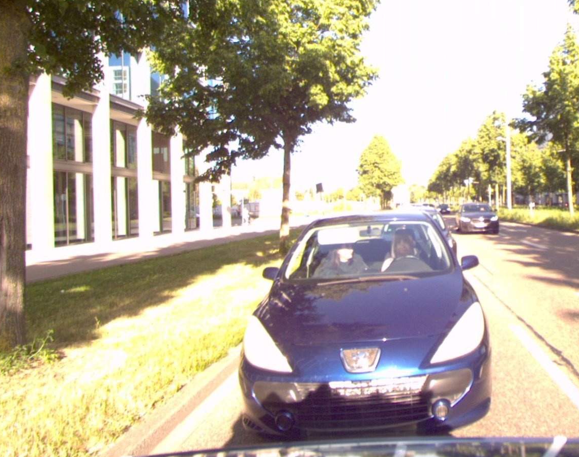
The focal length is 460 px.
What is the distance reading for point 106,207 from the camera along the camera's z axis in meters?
25.2

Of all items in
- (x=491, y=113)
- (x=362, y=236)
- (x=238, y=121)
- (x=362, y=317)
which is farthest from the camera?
(x=491, y=113)

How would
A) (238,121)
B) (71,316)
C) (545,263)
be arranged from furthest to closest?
(238,121)
(545,263)
(71,316)

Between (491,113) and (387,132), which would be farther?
(387,132)

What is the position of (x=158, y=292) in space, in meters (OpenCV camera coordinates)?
(-2.38, 1.23, 10.07)

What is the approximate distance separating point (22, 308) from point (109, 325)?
7.99 ft

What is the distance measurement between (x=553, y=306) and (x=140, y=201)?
25.4 metres

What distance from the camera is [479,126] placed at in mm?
40336

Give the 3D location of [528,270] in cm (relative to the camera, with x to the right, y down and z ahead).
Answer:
(557, 100, 985)

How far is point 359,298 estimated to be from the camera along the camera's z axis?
3.66 meters

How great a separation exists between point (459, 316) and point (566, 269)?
829 centimetres

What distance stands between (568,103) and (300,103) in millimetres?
13687

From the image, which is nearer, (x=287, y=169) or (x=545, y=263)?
(x=545, y=263)

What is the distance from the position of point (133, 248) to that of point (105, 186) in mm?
4659

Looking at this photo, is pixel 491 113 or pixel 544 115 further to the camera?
pixel 491 113

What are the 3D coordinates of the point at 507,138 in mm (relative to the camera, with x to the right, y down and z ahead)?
(19273, -7952, 37496)

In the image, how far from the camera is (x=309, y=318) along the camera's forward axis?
331cm

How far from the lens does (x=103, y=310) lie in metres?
8.66

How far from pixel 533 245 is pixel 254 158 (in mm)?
10371

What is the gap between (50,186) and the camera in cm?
2181

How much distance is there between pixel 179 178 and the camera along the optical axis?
1270 inches

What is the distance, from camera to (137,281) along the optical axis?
11.7 m

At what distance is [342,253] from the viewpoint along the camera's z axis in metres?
4.39
